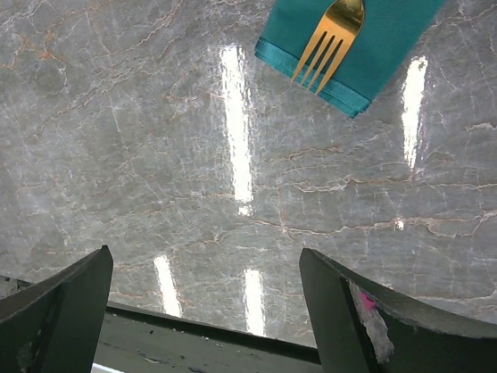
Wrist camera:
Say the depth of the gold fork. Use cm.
21.0 cm

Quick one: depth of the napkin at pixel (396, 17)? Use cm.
19.6 cm

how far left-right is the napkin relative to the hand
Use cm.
Right by 10.9 cm

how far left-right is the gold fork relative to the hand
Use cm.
Right by 8.2 cm

